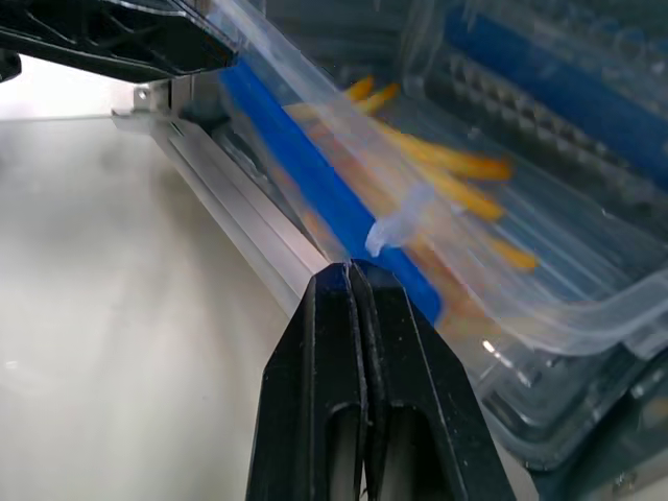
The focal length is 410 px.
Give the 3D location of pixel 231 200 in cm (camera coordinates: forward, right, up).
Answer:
(17.2, -4.0, 2.0)

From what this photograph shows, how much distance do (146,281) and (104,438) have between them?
0.075 m

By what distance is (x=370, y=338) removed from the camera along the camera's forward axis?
0.066m

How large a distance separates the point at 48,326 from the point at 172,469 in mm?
81

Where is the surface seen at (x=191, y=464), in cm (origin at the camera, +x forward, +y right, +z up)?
(14.1, -4.7, -7.5)

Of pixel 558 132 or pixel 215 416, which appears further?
pixel 558 132

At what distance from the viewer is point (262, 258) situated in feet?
0.497

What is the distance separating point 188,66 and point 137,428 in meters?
0.124

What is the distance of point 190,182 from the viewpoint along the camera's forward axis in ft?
0.631

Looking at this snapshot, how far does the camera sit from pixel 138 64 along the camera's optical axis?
0.115 m

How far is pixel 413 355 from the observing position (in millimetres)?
64

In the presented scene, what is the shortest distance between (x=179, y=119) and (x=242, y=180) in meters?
0.072

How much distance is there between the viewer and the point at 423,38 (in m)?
0.281

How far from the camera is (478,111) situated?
0.274 metres

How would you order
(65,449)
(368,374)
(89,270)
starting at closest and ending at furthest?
1. (368,374)
2. (65,449)
3. (89,270)

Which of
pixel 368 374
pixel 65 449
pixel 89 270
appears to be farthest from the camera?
pixel 89 270

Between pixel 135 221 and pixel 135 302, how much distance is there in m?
0.057

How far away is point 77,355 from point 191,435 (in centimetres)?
5.7

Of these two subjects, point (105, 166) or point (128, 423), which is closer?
point (128, 423)

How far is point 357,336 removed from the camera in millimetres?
67

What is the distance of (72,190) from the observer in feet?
0.758

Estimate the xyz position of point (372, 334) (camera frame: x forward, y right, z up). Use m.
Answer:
(0.067, 0.007, -0.014)
